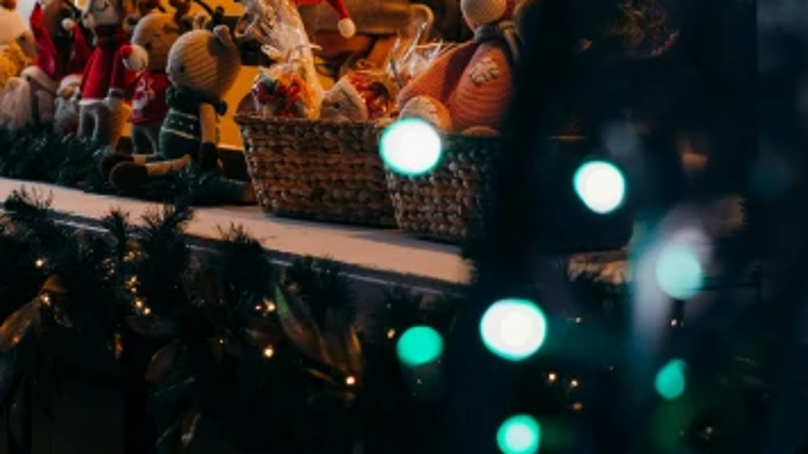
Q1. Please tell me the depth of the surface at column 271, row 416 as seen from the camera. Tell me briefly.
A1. Depth: 10.4 feet.

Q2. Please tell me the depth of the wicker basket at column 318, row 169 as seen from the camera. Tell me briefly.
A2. Depth: 11.7 feet.

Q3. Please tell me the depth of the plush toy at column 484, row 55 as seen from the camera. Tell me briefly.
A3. Depth: 11.1 feet.

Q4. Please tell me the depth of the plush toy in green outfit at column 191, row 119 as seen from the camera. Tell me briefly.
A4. Depth: 12.7 feet.

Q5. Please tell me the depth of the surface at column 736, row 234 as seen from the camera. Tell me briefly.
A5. Depth: 7.4 feet.

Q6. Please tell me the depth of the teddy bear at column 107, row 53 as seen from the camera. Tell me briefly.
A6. Depth: 13.3 feet.

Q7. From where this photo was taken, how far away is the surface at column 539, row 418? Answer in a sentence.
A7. Its depth is about 9.4 feet.

